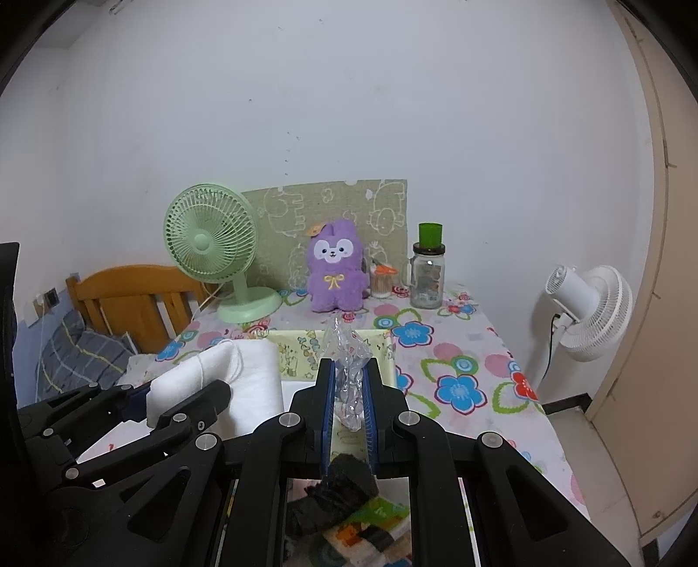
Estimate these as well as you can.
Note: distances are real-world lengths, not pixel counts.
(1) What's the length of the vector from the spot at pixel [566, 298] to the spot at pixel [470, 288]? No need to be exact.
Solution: 11 in
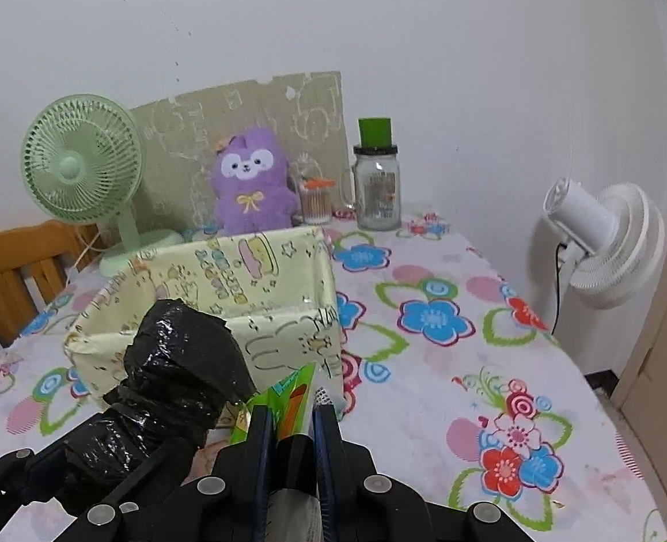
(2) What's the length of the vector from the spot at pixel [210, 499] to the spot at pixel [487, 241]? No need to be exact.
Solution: 32 in
